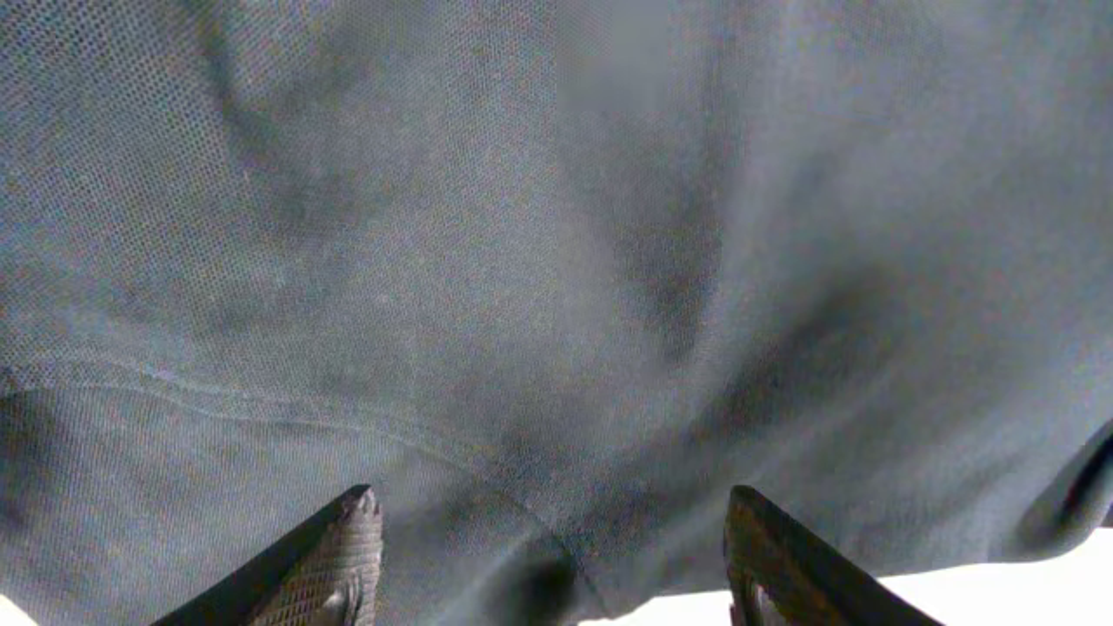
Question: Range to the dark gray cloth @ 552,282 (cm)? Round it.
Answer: 15 cm

